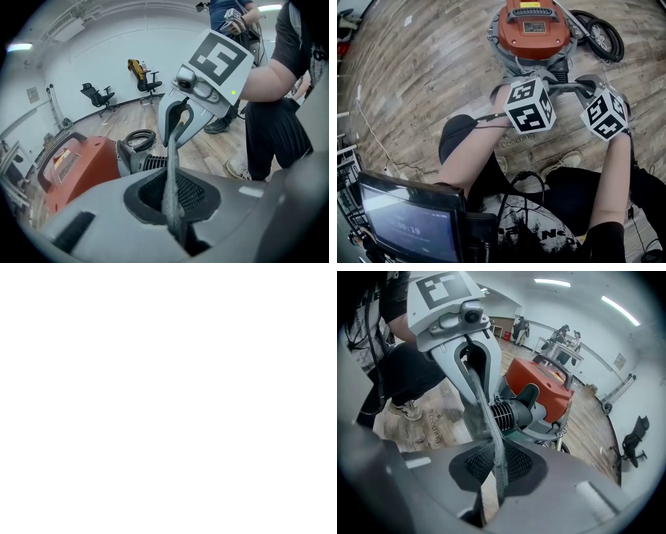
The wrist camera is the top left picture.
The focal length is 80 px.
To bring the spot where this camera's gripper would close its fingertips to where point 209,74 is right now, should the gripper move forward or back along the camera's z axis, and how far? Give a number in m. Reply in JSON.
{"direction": "back", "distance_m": 0.033}

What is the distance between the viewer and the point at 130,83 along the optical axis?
1989 millimetres

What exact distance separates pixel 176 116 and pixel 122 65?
2662mm

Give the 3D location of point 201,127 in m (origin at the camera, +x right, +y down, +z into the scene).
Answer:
(0.056, -0.004, 0.120)

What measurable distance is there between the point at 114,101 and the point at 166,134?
2.779 m

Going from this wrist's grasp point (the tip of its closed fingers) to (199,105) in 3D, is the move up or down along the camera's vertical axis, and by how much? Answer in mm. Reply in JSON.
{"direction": "up", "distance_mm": 91}

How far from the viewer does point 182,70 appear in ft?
0.287

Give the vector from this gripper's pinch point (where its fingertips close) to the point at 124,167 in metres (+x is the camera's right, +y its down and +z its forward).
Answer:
(-0.082, 0.012, 0.006)

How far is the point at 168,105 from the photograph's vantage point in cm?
13.6

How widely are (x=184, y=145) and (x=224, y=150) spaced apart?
34.4 cm

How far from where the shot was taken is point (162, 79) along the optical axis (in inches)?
85.86

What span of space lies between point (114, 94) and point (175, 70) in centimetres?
207.3

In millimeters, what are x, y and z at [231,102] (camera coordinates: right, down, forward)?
(81, -34, 78)

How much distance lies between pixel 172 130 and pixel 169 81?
2600mm

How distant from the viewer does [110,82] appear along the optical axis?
1.799 m

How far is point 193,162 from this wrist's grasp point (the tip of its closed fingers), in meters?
0.474

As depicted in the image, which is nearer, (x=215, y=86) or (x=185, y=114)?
(x=215, y=86)

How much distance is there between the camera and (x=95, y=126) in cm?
127.4

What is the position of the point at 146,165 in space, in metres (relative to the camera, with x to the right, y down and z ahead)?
(-0.037, 0.065, 0.126)

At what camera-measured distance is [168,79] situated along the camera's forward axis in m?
2.210

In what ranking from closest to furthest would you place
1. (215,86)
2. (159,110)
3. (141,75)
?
(215,86) < (159,110) < (141,75)

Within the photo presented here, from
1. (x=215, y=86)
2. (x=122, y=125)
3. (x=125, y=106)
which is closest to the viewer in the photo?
(x=215, y=86)

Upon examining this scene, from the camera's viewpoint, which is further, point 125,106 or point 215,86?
point 125,106

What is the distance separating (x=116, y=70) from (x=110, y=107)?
1.074 metres

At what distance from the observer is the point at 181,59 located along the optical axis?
1913 millimetres

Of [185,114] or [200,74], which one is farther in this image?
[185,114]

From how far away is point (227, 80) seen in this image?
7.2cm
